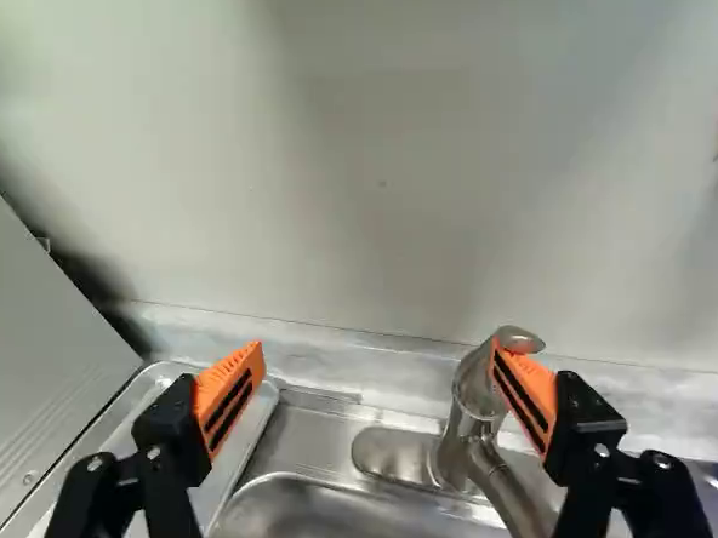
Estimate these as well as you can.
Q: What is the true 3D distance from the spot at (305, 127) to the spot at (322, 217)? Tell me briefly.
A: It comes to 8.4 cm.
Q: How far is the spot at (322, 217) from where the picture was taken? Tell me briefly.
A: 30.2 cm from the camera.
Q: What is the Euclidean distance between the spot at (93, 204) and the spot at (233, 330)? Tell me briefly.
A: roughly 22.9 cm
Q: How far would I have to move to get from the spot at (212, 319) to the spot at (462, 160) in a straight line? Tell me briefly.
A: 40.2 cm
